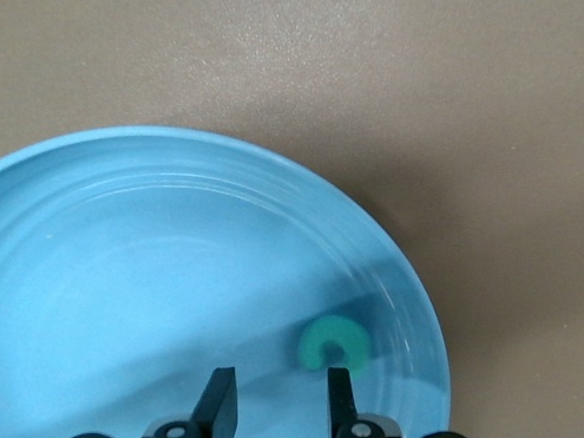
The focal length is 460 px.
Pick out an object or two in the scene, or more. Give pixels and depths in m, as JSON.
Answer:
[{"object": "blue plate", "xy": [106, 263], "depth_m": 0.168}]

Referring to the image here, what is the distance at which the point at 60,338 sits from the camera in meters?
0.173

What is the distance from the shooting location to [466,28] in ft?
0.511

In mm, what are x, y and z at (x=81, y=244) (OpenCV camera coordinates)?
(-75, 9, 166)

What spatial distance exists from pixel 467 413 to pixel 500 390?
0.017 metres

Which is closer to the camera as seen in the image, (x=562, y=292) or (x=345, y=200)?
(x=345, y=200)

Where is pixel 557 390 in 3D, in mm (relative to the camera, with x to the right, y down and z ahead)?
(110, 71, 184)

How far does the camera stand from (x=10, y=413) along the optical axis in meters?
0.177

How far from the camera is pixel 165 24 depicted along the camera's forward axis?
6.16 inches

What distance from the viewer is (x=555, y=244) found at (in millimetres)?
171

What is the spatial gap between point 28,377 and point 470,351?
0.172 meters

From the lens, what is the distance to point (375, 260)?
153 mm

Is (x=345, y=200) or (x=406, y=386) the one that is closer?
(x=345, y=200)

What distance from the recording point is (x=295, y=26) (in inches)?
6.15

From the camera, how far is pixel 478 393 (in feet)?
0.604

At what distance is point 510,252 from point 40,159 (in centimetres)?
16.8

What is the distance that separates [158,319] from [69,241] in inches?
1.67
